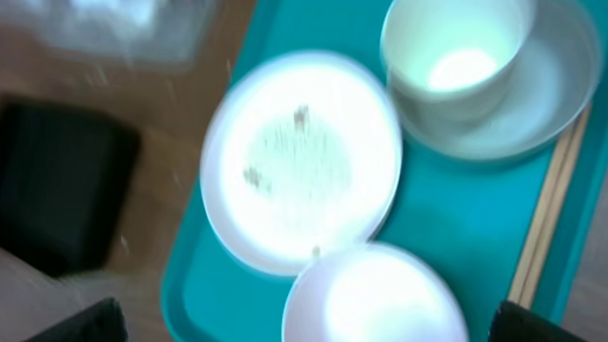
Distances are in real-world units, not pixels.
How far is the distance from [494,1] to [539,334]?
183 mm

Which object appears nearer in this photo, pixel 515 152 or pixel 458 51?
pixel 458 51

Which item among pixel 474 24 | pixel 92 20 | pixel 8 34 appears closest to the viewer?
pixel 474 24

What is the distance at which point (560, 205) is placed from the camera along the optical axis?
9.41 inches

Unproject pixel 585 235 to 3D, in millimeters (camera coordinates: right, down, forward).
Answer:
(169, 39, 225)

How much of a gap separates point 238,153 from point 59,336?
0.295m

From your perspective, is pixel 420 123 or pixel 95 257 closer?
pixel 420 123

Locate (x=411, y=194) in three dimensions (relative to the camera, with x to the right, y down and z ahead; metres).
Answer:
(0.082, 0.018, 0.292)

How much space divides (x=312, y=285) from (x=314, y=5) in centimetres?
26.2

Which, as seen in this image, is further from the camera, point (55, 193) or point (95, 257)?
point (55, 193)

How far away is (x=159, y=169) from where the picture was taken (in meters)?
0.426

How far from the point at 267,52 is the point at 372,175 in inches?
7.00

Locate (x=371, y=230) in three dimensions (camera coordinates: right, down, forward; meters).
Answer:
(0.049, 0.044, 0.278)

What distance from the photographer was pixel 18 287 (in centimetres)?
50.5

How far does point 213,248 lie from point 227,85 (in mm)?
170

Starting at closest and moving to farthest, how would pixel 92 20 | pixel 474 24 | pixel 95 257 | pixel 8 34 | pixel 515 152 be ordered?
pixel 474 24
pixel 515 152
pixel 95 257
pixel 92 20
pixel 8 34

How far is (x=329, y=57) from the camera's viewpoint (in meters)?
0.352

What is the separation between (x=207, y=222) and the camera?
37.6 centimetres

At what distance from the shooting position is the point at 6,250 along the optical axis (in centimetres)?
50.9

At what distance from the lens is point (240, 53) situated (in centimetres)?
38.6

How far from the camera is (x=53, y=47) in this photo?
1.935 ft

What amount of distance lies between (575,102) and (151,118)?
0.410 m

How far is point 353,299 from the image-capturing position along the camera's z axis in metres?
0.275
